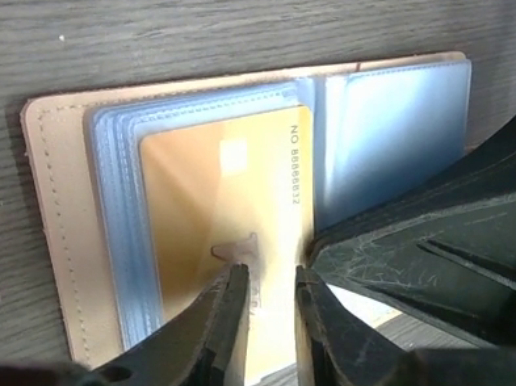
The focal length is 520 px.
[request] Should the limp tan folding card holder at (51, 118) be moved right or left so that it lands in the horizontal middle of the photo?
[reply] Right.
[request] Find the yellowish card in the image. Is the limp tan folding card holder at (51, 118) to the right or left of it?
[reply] Left.
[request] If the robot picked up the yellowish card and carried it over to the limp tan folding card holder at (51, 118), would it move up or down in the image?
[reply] Up.
